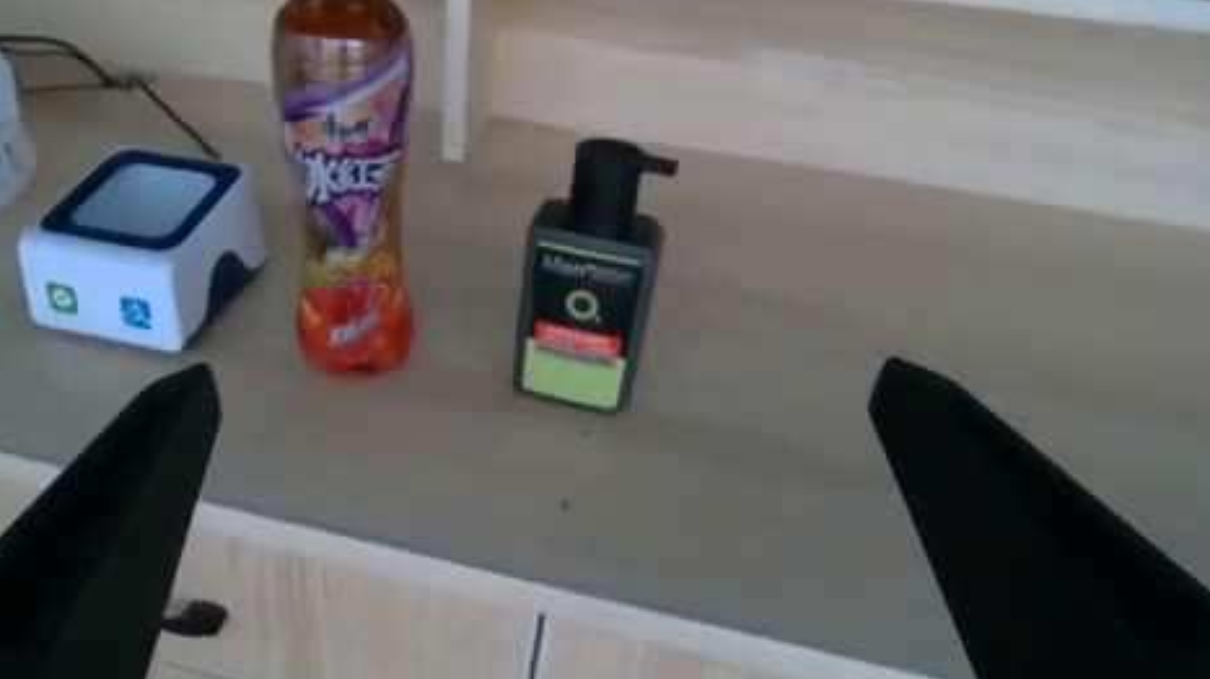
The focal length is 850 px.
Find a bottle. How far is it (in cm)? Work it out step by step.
Position in the image: (348, 190)
Endpoints: (291, 165), (402, 165)
Apparent size = 402 − 291 = 111 px
Real size ≈ 5.0 cm
Depth = focal length × real size ÷ apparent size = 850 × 5.0 ÷ 111 = 38.3 cm
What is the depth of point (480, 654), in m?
0.410
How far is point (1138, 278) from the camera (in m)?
0.607
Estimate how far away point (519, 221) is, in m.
0.606
